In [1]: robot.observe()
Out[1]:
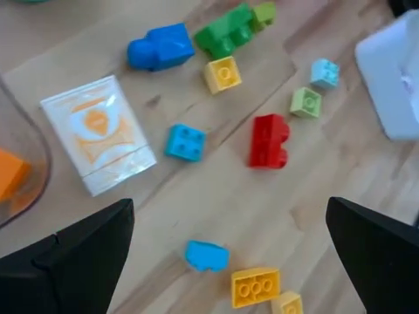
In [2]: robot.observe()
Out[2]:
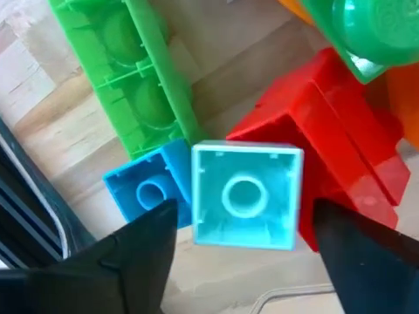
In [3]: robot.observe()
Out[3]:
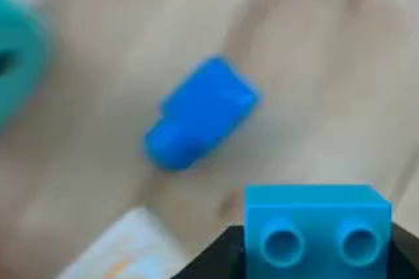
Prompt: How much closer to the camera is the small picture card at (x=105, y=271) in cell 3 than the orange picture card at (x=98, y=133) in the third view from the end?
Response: 3.4 centimetres

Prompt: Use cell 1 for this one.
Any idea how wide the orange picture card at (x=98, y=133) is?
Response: 6.6 centimetres

